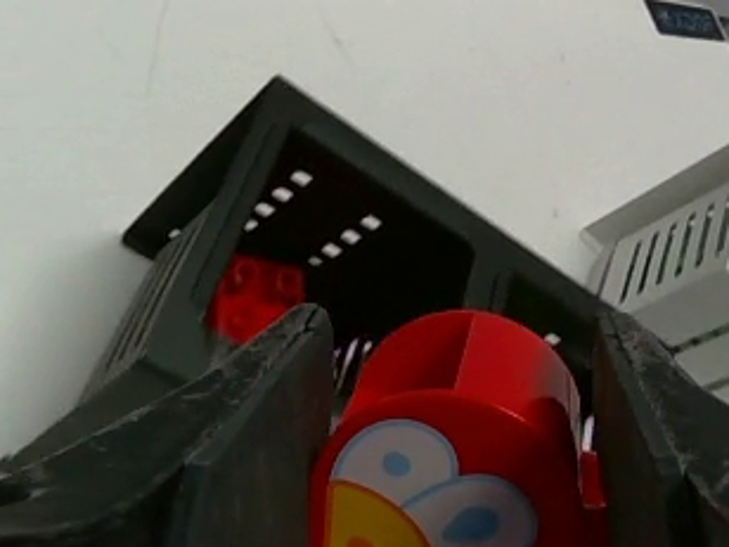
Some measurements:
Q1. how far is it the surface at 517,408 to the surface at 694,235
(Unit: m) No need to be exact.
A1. 0.38 m

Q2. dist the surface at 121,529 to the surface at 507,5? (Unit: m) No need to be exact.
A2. 0.59 m

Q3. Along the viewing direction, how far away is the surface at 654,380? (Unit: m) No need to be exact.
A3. 0.11 m

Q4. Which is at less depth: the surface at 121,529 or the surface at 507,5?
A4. the surface at 121,529

